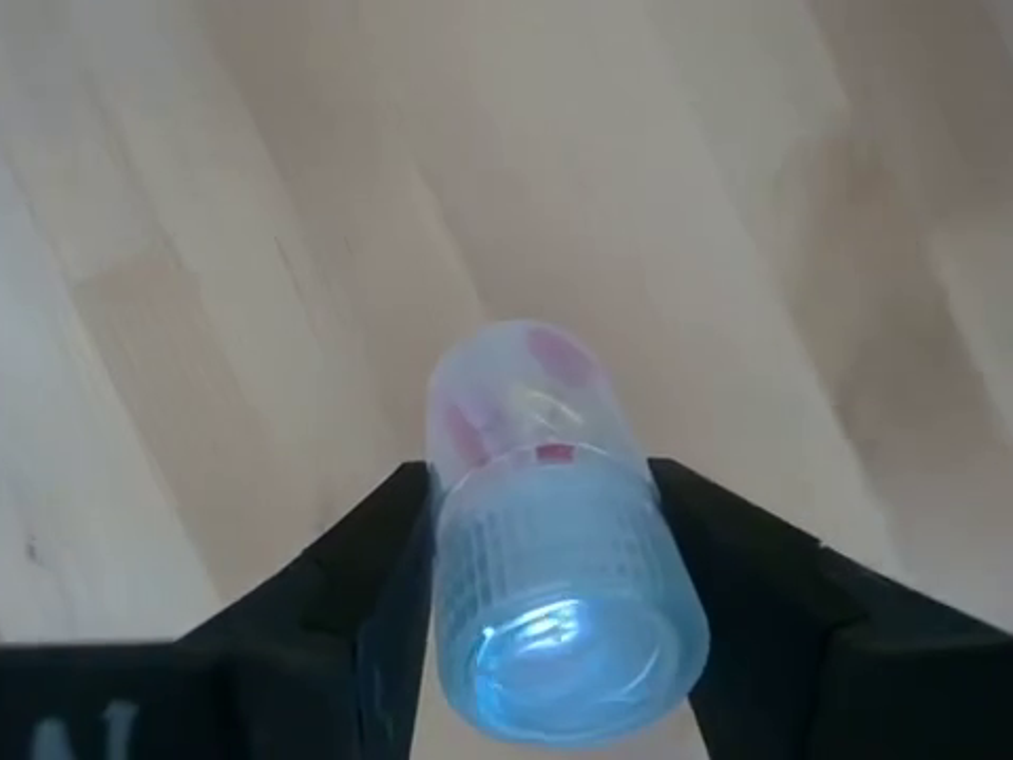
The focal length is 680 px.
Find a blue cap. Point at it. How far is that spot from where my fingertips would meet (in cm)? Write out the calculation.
Where the fingertips would meet: at (545, 489), depth ≈ 10.9 cm
Blue cap: at (541, 552), depth ≈ 7.7 cm
Forward = object depth - fingertip depth = 7.7 - 10.9 = -3.2 cm
Right of the fingertips ≈ -0.4 cm
Down from the fingertips ≈ 0.2 cm
Total distance = √(forward² + right² + down²) = √((-3.2)² + (-0.4)² + 0.2²) = 3.2 cm
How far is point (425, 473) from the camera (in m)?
0.10
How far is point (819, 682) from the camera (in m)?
0.06
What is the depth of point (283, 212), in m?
0.25
